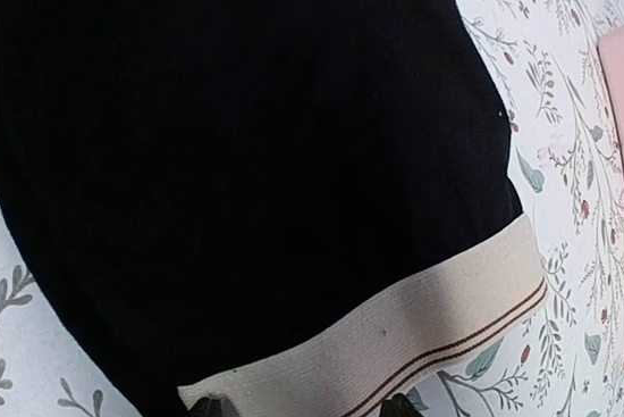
**Horizontally in the image, which side of the gripper is the black fabric seen at (234, 138) on?**
Left

**Up or down: where is the beige waistband seen at (300, 399) in the image relative to the black fabric seen at (234, 138)?**
Down

